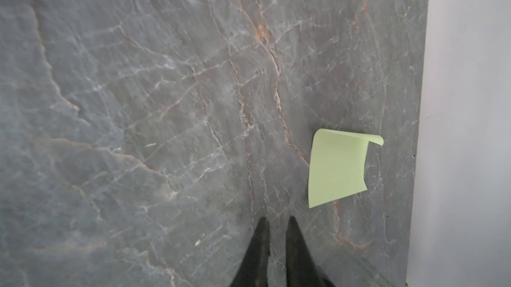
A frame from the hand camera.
Operator: I need to line up with the thin green page. How far sideways? Roughly is fine.
Robot: Right by 0.06m.
Operator: Quick one: depth of the thin green page? Roughly is fine.
Robot: 0.18m.
